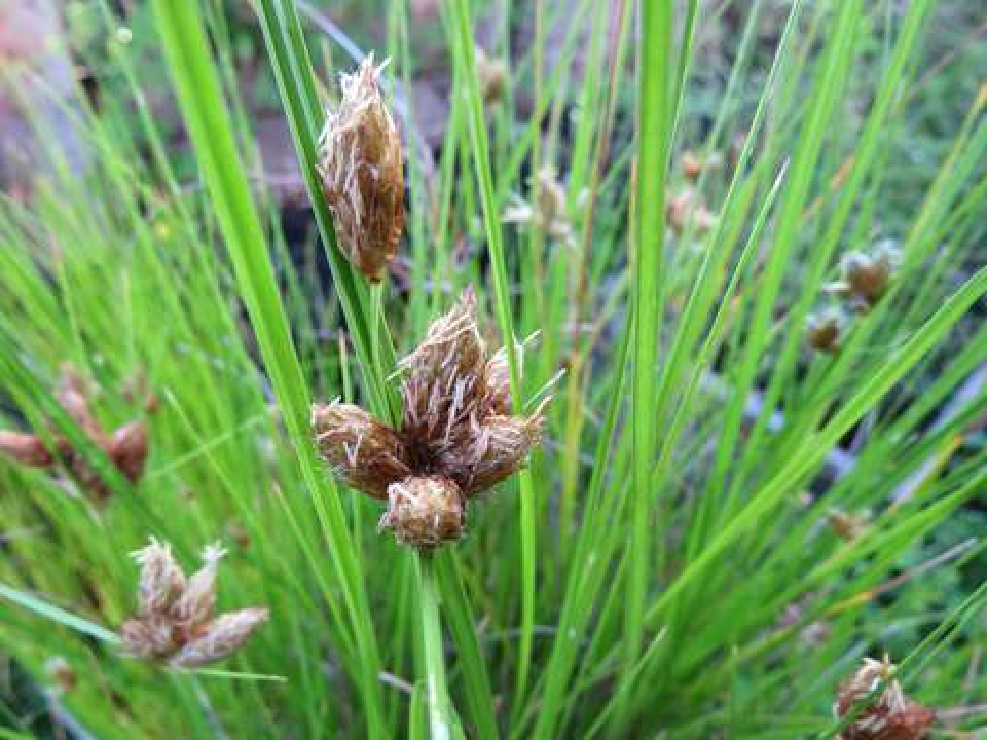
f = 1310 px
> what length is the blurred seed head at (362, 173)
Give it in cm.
2.3
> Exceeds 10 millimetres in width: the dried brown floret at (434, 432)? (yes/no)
Yes.
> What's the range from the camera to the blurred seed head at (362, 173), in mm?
140
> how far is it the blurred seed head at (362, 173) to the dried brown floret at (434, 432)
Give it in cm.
3.3
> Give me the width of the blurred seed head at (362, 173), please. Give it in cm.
0.9
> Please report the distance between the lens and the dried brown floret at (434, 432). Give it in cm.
15.4
